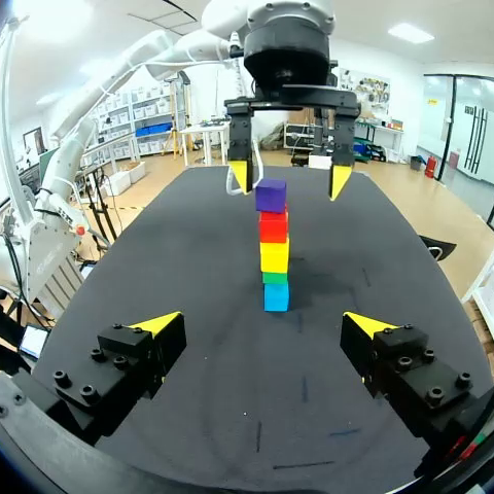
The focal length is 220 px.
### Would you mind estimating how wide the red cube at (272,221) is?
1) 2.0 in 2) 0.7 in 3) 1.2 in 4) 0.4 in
3

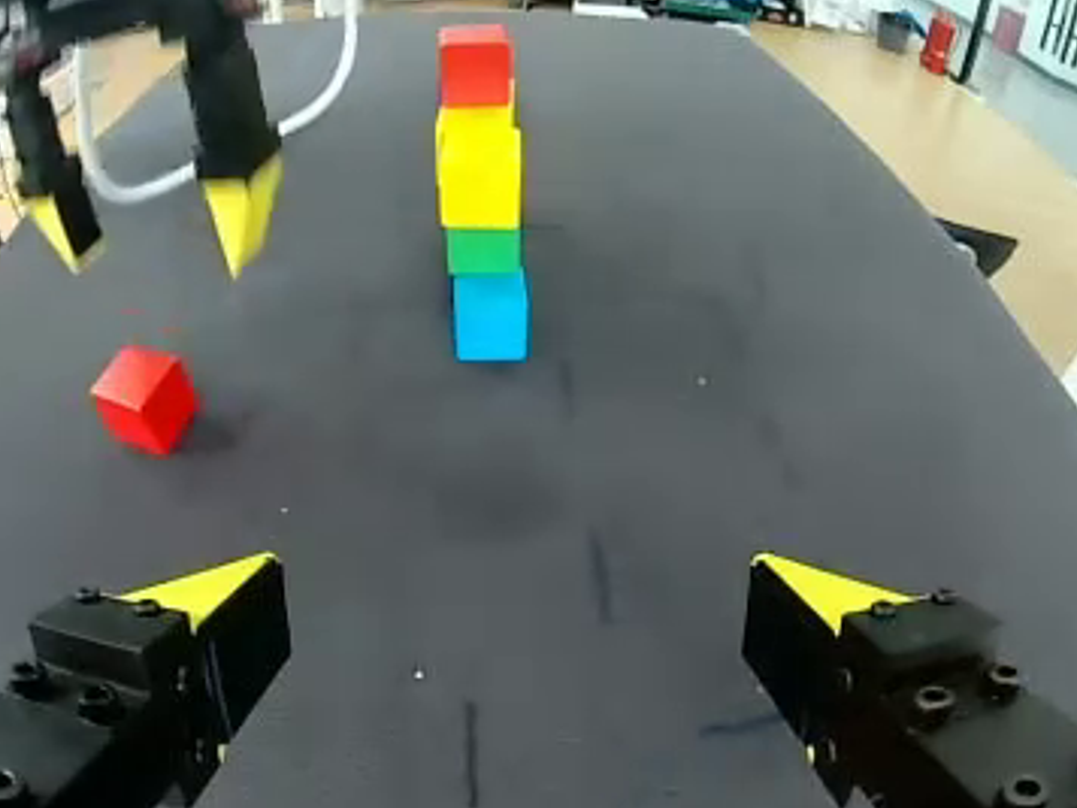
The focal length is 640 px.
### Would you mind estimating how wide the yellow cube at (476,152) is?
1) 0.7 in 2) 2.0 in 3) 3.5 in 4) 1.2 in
4

